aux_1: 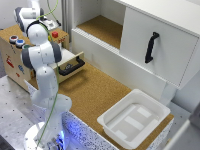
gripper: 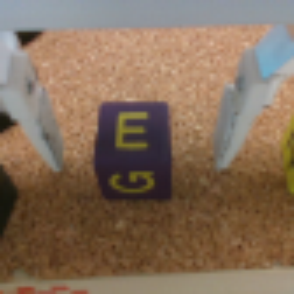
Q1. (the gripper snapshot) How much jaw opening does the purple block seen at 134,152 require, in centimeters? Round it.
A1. Approximately 3 centimetres.

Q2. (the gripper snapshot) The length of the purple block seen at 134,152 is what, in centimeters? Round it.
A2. Approximately 5 centimetres.

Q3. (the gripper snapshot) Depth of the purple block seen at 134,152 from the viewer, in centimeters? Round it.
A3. Approximately 16 centimetres.

